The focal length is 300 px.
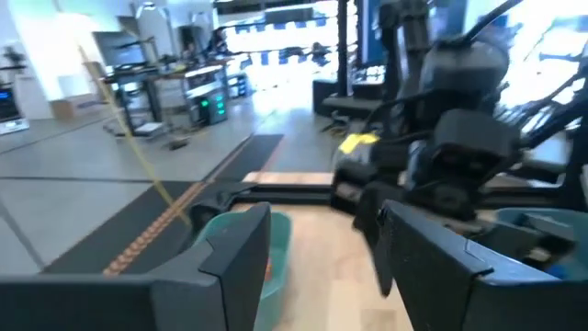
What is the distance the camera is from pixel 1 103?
468.2 cm

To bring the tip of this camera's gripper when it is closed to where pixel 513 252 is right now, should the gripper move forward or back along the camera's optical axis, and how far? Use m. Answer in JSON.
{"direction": "forward", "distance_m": 0.112}

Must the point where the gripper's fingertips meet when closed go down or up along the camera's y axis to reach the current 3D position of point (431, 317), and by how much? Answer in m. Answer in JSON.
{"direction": "down", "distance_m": 0.018}

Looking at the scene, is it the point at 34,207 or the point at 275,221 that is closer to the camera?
the point at 275,221

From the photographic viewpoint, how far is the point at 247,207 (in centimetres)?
70.5

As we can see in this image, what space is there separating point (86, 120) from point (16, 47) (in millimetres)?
1418

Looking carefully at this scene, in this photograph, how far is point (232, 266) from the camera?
2.62 inches

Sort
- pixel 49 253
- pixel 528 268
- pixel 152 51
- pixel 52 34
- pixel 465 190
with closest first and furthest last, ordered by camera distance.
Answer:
pixel 528 268, pixel 465 190, pixel 49 253, pixel 152 51, pixel 52 34

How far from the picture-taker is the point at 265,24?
510.8cm

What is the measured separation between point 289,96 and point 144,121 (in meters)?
2.582

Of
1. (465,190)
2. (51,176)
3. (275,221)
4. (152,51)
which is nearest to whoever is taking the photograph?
(465,190)

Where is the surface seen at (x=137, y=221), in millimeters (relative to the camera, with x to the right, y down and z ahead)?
(-1256, 416, 2336)

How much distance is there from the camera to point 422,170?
0.808 ft

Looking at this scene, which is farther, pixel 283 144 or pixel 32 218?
pixel 283 144

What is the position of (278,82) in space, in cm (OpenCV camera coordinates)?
(-32.7, -160.4, 554.2)

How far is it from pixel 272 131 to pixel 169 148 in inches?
56.99

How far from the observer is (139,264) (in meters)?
1.842

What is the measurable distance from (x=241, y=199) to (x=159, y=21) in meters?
4.984

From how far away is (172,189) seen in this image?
2858mm

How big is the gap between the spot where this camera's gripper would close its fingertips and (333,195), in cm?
17.4

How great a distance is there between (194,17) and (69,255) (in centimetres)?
430.2

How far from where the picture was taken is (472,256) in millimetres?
66

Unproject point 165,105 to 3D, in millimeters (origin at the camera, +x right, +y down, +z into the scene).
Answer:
(-2227, -1077, 5054)

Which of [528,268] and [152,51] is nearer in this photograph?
[528,268]

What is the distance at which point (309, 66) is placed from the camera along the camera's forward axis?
17.528ft

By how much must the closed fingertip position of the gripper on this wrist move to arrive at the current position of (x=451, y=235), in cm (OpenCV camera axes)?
(3.0, -0.2, -3.3)

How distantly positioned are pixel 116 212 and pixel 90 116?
409.3 centimetres
